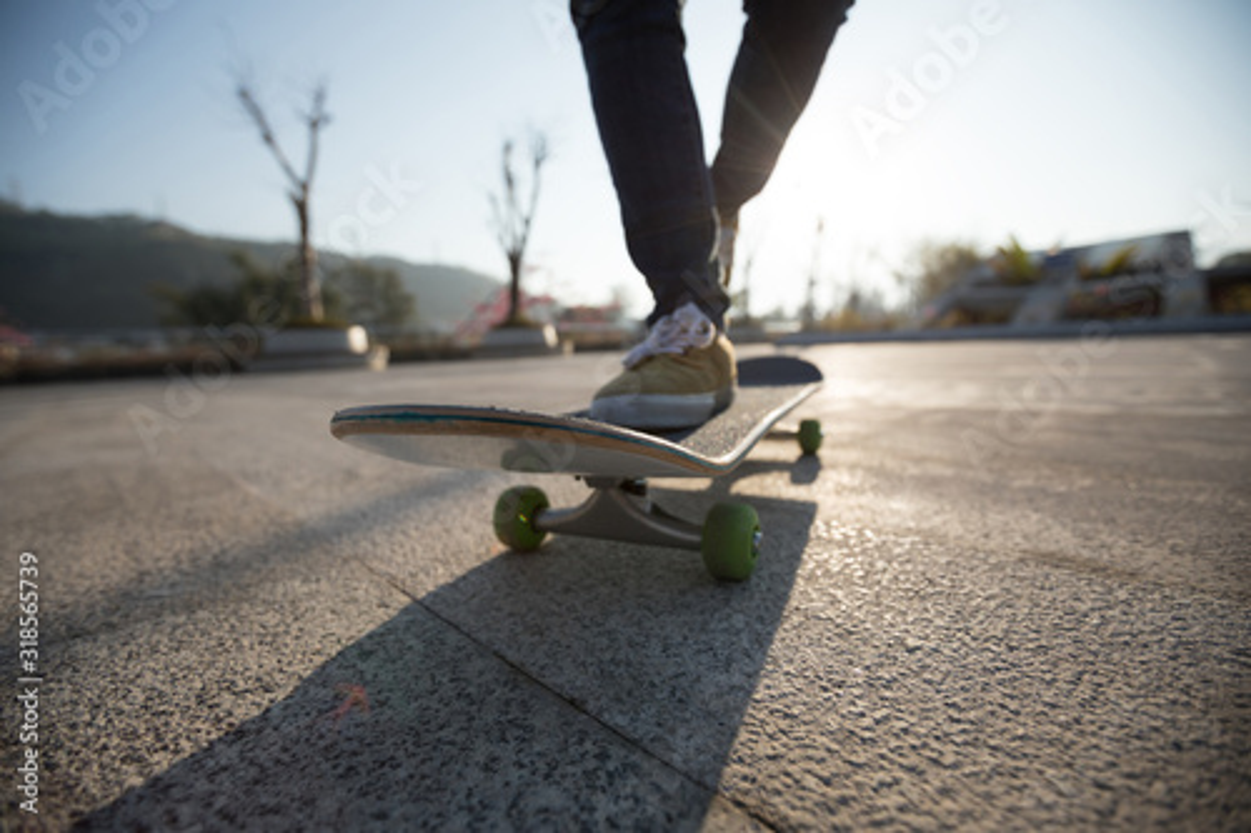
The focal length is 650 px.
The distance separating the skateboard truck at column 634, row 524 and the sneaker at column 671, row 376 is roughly 16 cm.
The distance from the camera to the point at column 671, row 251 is 64 cm.
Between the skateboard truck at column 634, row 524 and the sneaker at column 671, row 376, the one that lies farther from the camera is the sneaker.
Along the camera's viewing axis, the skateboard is 44 cm out.
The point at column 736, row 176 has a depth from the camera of 84 cm.
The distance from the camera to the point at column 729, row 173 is 84 cm.
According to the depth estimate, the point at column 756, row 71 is 77 cm from the camera.
